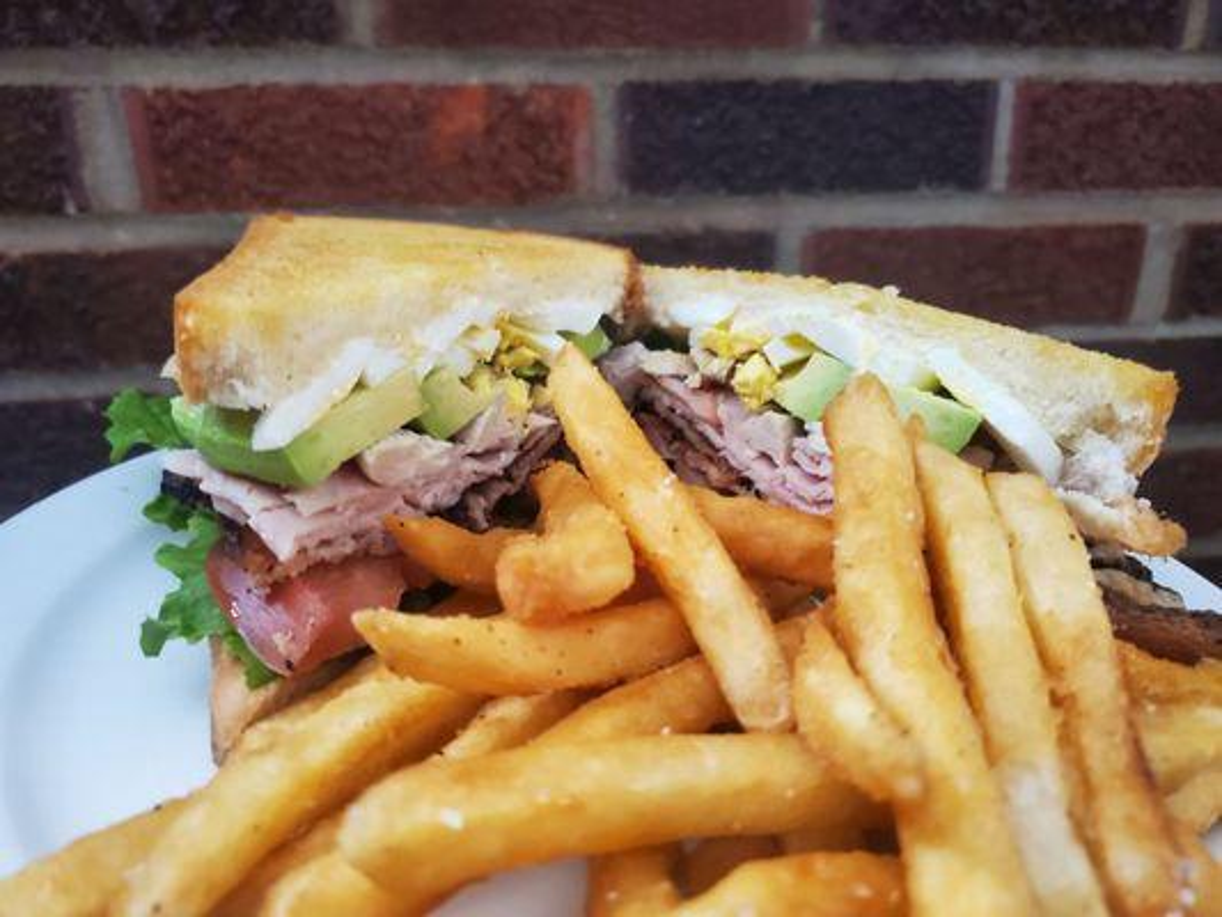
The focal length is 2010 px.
Q: What's the distance to the red brick seen at <358, 145> from the camera position? No need to be exact.
A: about 87 centimetres
Q: The red brick seen at <358, 145>: how long? No need to be exact.
A: about 19 centimetres
